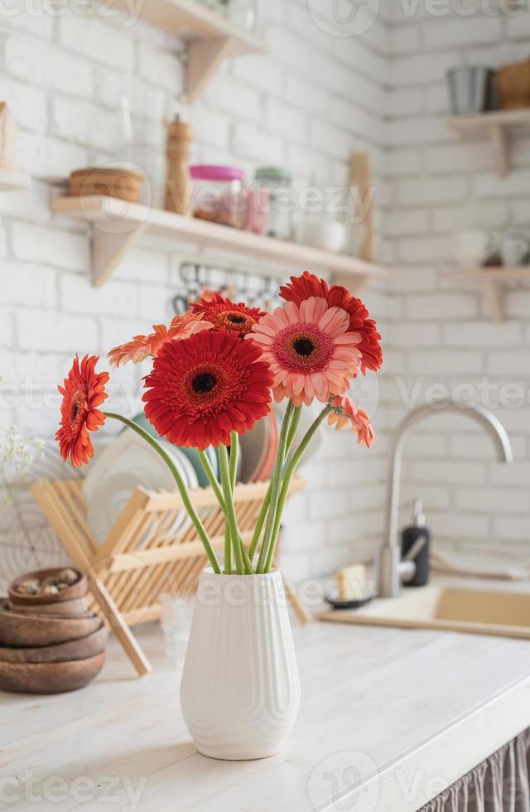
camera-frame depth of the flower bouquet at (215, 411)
The range from the camera to the flower bouquet at (215, 411) is 1.86m.
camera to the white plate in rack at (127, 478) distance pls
The camera sees the white plate in rack at (127, 478) at a depth of 2.45m.
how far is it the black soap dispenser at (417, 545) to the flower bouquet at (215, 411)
The direct distance between the black soap dispenser at (417, 545) and the flower bouquet at (215, 411) works out to 1.27m.
